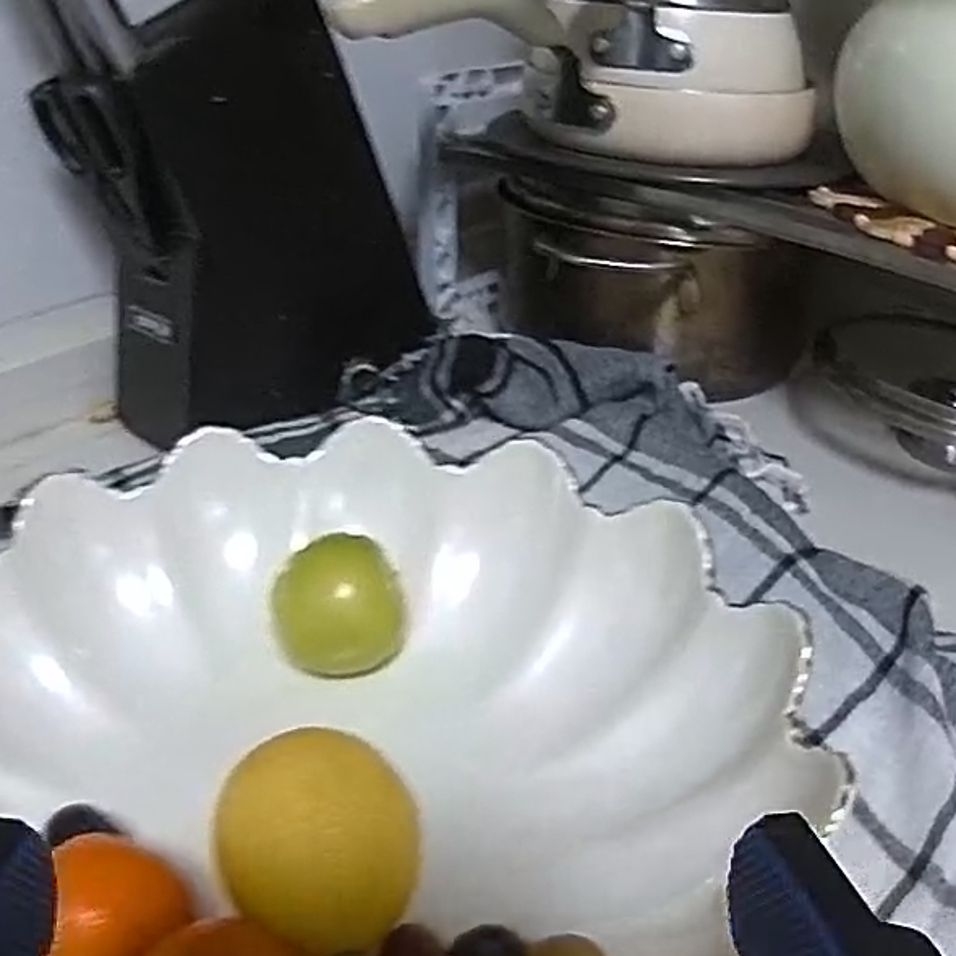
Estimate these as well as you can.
Cropping away the lower part of the picture bit by bit, which of the green fruit at column 337, row 606 or the yellow lemon is the last to remain?
the green fruit
Suppose the image is mirrored so that its left and right trade places. Is the yellow lemon then on the right or left side?
right
Which direction, right or left, would you tug the yellow lemon to get it farther from the middle of the image?
left
